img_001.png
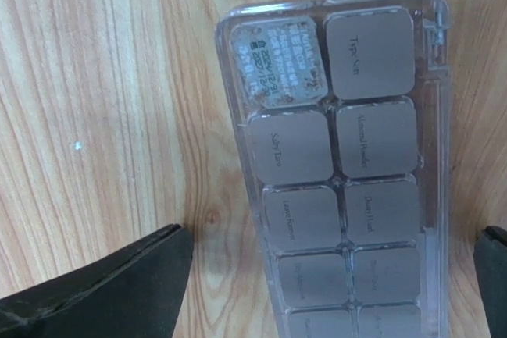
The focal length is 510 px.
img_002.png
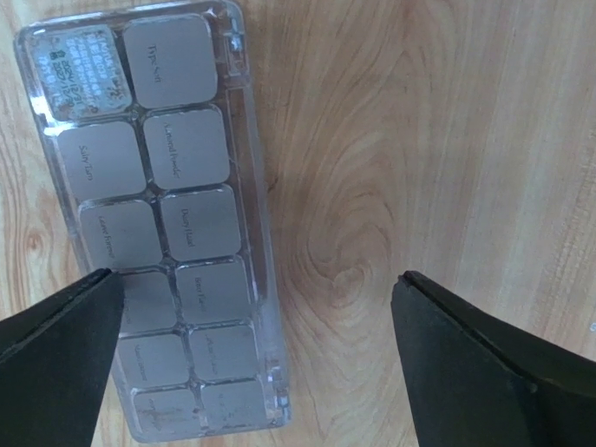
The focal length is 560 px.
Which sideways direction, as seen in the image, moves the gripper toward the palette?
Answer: left
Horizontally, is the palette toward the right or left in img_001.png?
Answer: right
